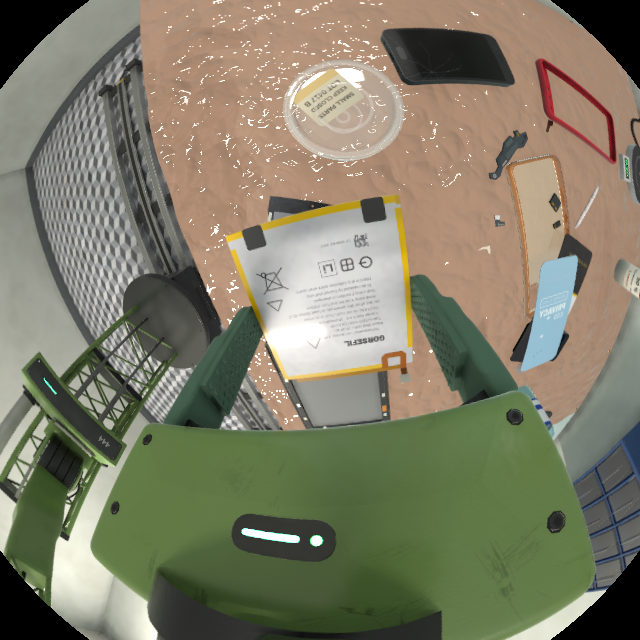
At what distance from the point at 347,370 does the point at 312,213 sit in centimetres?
11.0

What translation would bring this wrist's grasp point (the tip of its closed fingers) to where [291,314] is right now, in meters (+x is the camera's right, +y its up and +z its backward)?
(-0.025, -0.006, -0.002)

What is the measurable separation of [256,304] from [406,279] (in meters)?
0.09

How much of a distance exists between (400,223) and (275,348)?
0.11 meters

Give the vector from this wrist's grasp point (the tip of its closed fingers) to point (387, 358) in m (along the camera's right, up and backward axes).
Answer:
(0.040, -0.036, -0.016)

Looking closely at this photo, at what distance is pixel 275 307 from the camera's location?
0.15m

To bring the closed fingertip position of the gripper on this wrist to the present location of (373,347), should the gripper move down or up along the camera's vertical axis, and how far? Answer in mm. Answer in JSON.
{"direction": "down", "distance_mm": 28}

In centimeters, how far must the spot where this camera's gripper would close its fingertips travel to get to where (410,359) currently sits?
7.1

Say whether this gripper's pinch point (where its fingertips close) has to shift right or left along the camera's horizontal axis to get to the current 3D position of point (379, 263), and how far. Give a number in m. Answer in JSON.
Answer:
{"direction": "right", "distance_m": 0.026}

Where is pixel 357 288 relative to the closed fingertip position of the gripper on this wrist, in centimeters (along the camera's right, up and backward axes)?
(1.5, 0.9, 1.0)

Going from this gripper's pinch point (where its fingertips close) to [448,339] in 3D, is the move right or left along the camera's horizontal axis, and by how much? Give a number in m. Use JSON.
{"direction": "right", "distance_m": 0.042}

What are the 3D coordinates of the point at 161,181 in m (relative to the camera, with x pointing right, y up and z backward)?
(-0.712, 0.622, -0.773)

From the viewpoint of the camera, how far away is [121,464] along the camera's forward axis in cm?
130.0

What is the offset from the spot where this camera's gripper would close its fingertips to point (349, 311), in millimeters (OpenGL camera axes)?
(11, -4, 2)

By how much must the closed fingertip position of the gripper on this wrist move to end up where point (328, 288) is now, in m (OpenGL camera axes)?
(-0.002, 0.009, 0.009)

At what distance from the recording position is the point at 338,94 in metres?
0.10

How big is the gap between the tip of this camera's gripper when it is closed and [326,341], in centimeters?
2.6

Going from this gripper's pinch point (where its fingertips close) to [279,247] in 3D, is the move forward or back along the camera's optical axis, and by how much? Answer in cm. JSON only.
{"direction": "back", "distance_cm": 2.0}

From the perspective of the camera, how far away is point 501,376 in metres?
0.06

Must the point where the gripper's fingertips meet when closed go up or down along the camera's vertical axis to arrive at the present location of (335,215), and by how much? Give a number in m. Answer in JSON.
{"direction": "up", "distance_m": 0.045}
